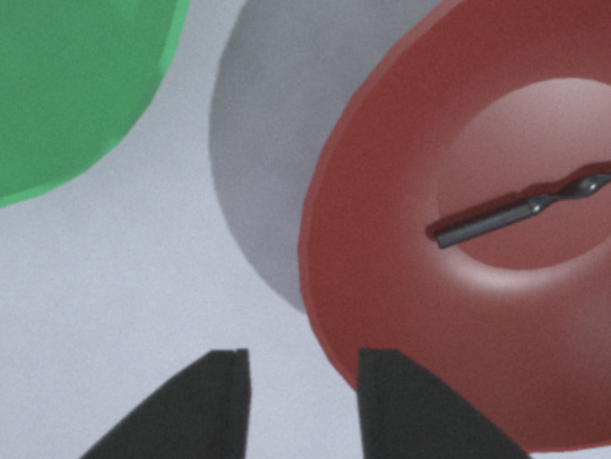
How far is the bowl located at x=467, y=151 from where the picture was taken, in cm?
20.1 centimeters
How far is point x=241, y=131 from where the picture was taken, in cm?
19.9 centimeters
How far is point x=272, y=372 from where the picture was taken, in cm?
26.1 centimeters
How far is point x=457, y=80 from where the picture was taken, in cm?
18.1 centimeters
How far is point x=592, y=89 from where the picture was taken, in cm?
19.0 centimeters
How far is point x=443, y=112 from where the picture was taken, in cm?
19.1 centimeters
